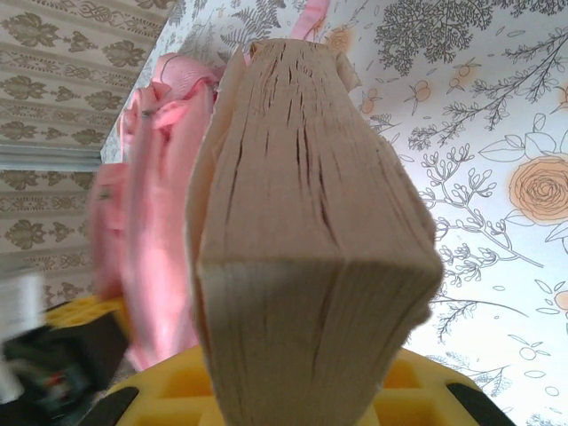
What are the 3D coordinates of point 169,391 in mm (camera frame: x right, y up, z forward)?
(-21, -32, 62)

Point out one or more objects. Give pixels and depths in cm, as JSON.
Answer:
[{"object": "book", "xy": [311, 222], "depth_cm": 4.6}]

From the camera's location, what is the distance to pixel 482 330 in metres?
0.232

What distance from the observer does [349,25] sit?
29.7cm

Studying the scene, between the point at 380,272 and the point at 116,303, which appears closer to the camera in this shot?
the point at 380,272

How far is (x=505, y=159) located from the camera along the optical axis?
0.217 meters

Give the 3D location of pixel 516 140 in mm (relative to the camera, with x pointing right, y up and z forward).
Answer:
(142, 45, 212)

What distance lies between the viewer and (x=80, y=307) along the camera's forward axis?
26.5 cm

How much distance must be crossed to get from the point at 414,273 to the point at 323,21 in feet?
1.082

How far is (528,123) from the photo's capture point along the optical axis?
20.7 cm

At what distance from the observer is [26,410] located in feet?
0.668

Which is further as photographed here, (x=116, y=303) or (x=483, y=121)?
(x=116, y=303)

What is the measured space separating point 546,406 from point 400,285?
244 mm

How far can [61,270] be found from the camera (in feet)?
2.494

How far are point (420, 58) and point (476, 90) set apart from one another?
0.164ft

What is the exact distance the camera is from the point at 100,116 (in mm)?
762

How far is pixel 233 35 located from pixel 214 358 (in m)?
0.442

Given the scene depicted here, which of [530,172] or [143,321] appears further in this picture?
[143,321]
